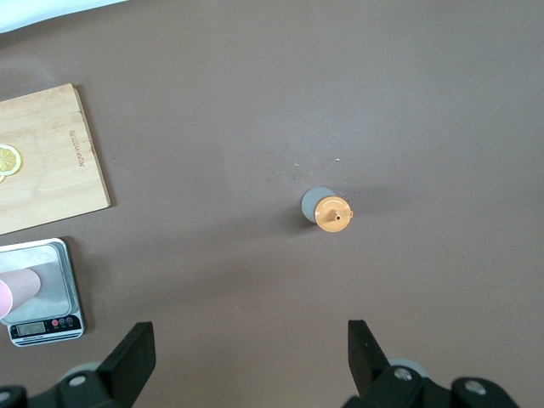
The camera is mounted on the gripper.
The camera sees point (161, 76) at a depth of 62.4 cm.
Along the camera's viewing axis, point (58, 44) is 62.1 cm out.
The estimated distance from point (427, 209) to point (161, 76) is 57.5 cm.
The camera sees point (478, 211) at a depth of 63.7 cm.
